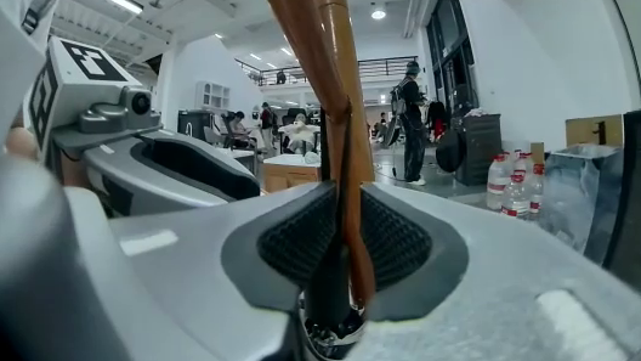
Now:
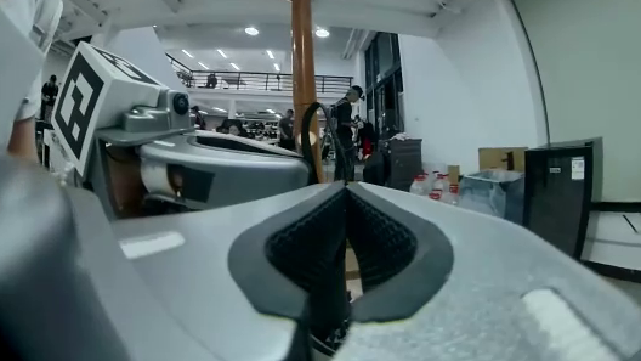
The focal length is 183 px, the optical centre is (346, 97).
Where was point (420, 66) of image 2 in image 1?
[490, 31]
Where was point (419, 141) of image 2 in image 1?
[497, 117]
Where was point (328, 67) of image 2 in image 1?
[390, 49]
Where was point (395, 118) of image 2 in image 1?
[468, 94]
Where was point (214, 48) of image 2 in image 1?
[278, 47]
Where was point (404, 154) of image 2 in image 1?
[481, 132]
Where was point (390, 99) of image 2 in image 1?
[460, 73]
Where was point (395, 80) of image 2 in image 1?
[463, 52]
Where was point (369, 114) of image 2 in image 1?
[439, 93]
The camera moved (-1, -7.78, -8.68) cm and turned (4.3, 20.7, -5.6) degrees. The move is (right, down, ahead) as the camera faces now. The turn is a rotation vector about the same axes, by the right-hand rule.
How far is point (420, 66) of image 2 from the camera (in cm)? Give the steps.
Match in image 1: (490, 31)
Lens distortion: too large to triangulate
Depth ≈ 290.7 cm
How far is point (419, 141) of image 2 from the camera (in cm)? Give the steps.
Match in image 1: (497, 117)
Lens distortion: too large to triangulate
Depth ≈ 238.6 cm
